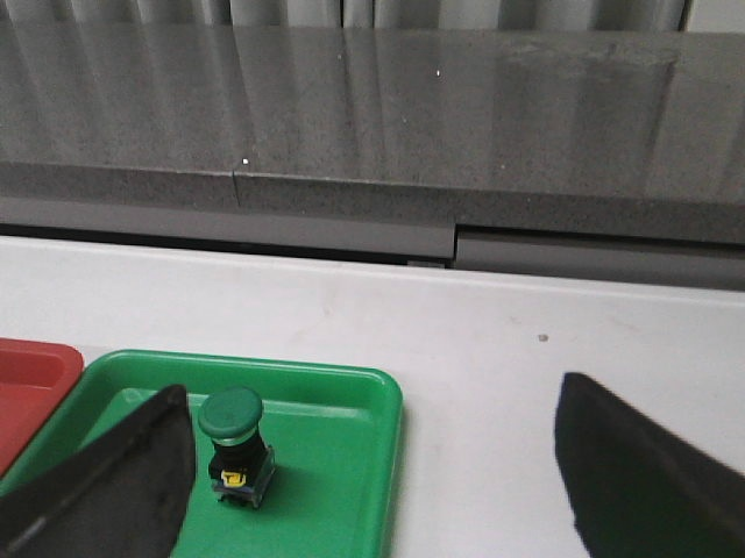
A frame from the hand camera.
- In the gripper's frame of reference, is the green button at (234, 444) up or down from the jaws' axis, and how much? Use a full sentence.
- The TCP, moving up or down in the tool frame to center on the green button at (234, 444), needs to go 6.1 inches down.
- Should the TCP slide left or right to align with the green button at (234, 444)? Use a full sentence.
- In this image, the green button at (234, 444) sits on the gripper's left.
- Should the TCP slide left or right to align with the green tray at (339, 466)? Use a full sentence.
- In this image, the green tray at (339, 466) sits on the gripper's left.
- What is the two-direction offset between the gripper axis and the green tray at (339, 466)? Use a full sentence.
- To center the green tray at (339, 466) on the tool axis, the gripper moves 1.0 inches left and 8.2 inches down.
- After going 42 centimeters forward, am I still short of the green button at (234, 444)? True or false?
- false
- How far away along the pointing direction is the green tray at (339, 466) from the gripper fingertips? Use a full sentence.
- The fingertips would draw even with the green tray at (339, 466) after a forward move of 9.3 inches.
